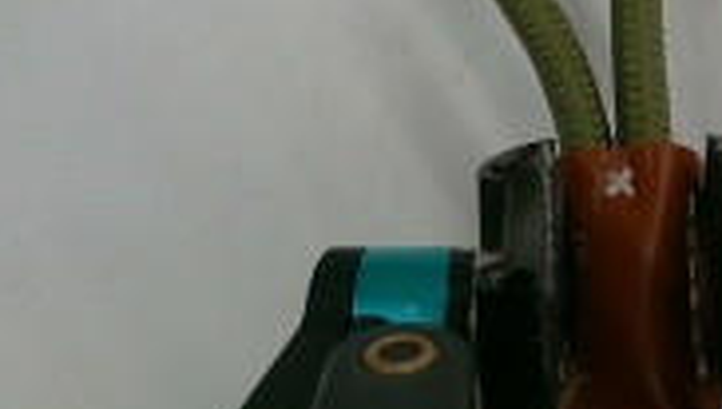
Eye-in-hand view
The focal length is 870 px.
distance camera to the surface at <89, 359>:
160 mm
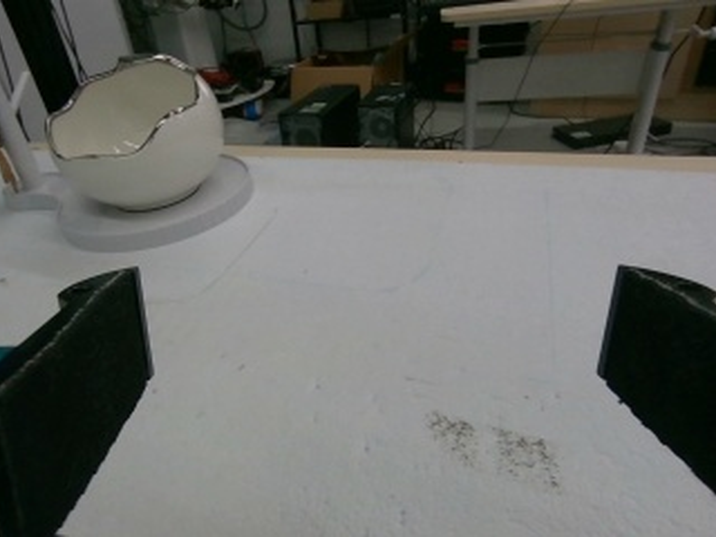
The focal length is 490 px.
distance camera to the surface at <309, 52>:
3215 mm
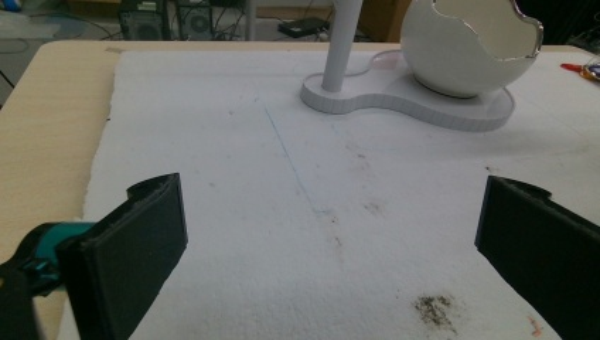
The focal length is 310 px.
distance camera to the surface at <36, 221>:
192 mm
